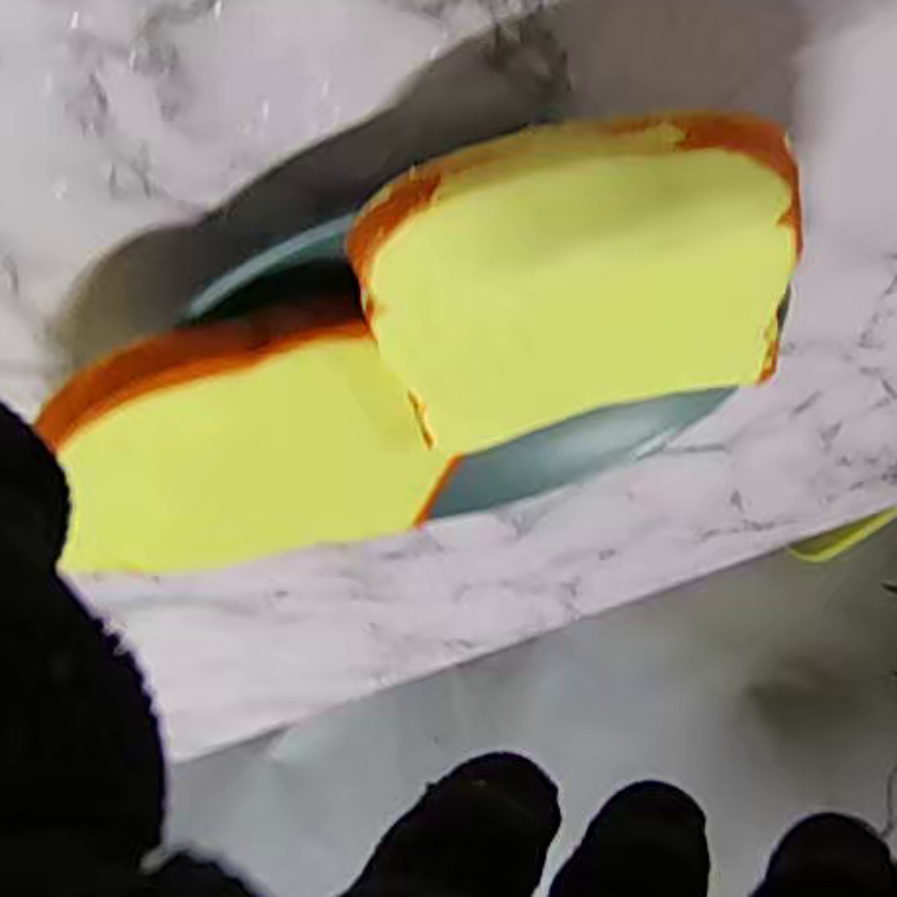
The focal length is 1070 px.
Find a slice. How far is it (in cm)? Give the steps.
Pixel: (574, 259)
Edges: (373, 323), (797, 219)
Span in the image = sqrt((797 - 373)^2 + (323 - 219)^2) = 437 px
Real span ≈ 9.6 cm
Distance = focal length * real span / span in the image = 1070 * 9.6 / 437 = 23.5 cm
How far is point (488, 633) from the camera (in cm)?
59.5
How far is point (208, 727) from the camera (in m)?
0.61
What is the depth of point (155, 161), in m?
0.22
